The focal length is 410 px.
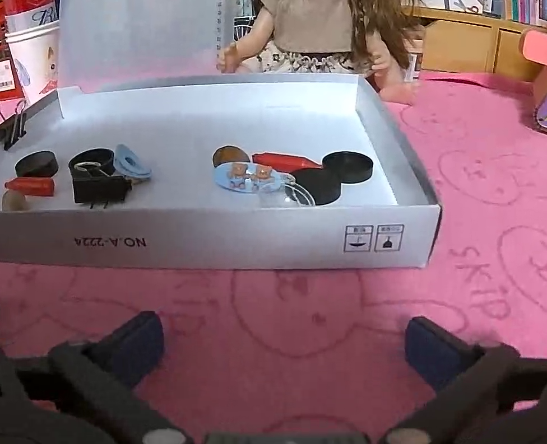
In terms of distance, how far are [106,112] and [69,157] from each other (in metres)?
0.092

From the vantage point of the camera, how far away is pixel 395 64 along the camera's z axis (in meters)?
0.402

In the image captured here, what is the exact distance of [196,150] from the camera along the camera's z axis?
30.0 centimetres

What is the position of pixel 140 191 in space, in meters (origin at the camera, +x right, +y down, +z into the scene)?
(-0.084, -0.019, 0.254)

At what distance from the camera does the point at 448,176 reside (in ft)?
0.897

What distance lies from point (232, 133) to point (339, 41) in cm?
18.4

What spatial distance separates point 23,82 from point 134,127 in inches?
9.41

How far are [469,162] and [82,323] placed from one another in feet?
0.919

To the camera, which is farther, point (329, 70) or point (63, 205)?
point (329, 70)

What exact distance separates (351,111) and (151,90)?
18.6 centimetres

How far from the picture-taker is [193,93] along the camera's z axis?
366 millimetres

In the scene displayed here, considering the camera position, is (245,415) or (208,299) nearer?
(245,415)

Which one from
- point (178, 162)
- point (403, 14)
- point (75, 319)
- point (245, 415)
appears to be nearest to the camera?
point (245, 415)

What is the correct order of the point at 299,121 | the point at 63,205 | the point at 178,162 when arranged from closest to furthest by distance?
the point at 63,205 < the point at 178,162 < the point at 299,121

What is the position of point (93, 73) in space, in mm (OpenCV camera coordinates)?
(-215, -176, 443)

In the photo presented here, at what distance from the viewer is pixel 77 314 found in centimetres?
17.0

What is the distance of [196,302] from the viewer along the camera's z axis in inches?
7.03

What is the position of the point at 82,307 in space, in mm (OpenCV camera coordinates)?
(-88, 39, 175)

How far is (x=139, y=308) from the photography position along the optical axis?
0.575 feet

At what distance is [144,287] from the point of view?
185mm

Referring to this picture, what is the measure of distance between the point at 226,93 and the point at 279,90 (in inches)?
1.90

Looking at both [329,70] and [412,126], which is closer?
[412,126]

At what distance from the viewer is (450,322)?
6.56 inches
